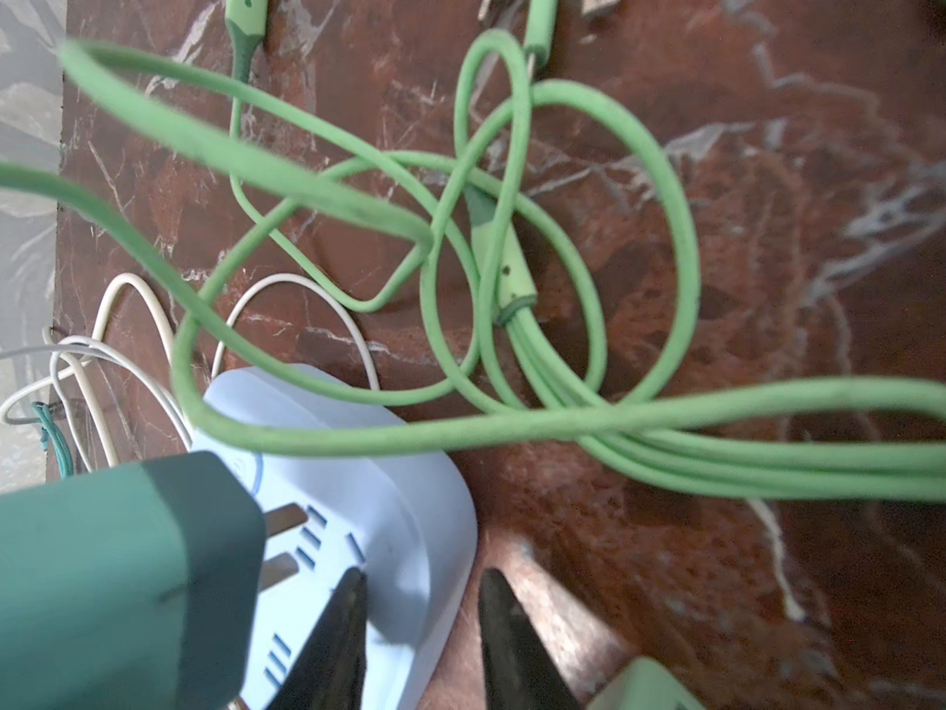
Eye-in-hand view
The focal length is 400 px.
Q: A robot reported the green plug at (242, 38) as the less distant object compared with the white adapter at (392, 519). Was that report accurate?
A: No.
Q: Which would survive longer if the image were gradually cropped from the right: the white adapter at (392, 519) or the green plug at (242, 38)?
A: The green plug.
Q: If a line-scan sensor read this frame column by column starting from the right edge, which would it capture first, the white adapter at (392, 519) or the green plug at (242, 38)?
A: The white adapter.
